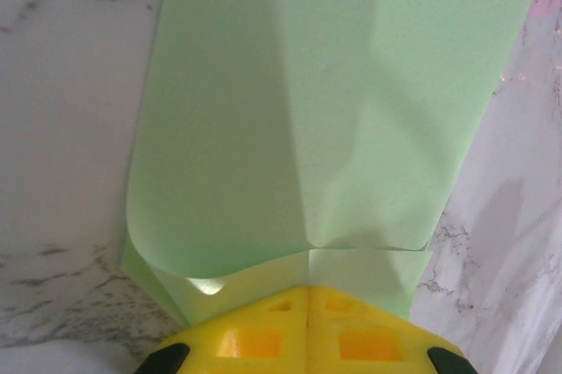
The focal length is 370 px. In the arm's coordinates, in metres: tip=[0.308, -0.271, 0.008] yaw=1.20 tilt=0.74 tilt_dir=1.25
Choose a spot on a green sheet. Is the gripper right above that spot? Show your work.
Green sheet: pixel (316, 96)
Where the gripper would land: (307, 306)
Gap right in the image ≈ 0.002 m
Gap up in the image ≈ 0.053 m
Image right, in the arm's axes = (cos(yaw), sin(yaw)) = (cos(1.20), sin(1.20)) = (0.362, 0.932)
Image up, in the arm's axes = (-sin(yaw), cos(yaw)) = (-0.932, 0.362)
Move = gap right × image right + gap up × image up = 0.002 × (0.362, 0.932) + 0.053 × (-0.932, 0.362) = (-0.049, 0.021) m
Target = tip + move = (0.308, -0.271) + (-0.049, 0.021) = (0.259, -0.250) m
Distance to move = √((-0.049)² + 0.021²) = 0.053 m
Lined up (within 0.02 m)? 0.053 ≥ 0.02, so no
